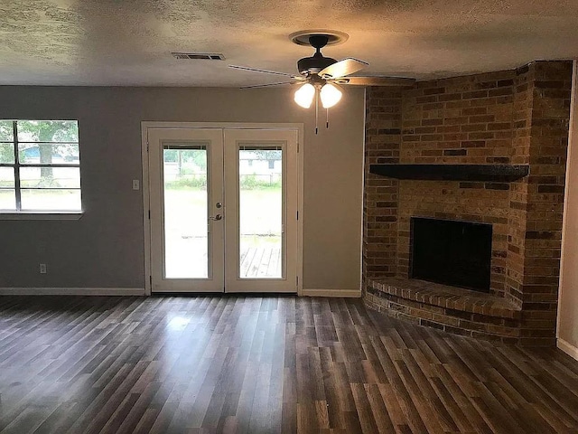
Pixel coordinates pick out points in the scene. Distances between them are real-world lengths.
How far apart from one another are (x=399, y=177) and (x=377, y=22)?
230 cm

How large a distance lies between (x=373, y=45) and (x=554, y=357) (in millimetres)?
2783

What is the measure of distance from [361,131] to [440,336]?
230cm

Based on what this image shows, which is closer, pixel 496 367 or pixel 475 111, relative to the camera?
pixel 496 367

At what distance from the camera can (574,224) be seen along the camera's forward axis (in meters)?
3.82

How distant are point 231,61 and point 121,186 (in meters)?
2.29

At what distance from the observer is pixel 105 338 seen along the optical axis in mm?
4148

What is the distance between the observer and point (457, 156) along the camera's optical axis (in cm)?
460

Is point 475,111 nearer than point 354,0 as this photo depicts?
No

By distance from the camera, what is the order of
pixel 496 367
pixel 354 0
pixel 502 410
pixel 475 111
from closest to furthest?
pixel 354 0, pixel 502 410, pixel 496 367, pixel 475 111

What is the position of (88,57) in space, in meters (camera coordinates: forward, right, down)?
(3.77, -1.57, -1.25)

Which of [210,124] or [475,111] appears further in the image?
[210,124]

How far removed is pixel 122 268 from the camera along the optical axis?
18.1 feet

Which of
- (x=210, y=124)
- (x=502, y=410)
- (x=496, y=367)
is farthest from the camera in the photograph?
(x=210, y=124)

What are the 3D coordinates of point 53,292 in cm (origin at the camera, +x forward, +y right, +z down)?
(550, -268, 86)

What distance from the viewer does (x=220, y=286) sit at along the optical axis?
5.53m

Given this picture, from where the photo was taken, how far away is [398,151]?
5020mm

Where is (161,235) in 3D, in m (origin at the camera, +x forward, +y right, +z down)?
(5.46, -1.45, 0.21)

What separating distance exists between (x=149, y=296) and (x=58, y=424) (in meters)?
2.74

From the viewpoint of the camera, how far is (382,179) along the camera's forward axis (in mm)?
5070

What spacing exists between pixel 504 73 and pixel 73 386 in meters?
4.22

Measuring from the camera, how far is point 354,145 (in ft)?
17.3

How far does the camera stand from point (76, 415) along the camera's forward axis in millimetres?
2883
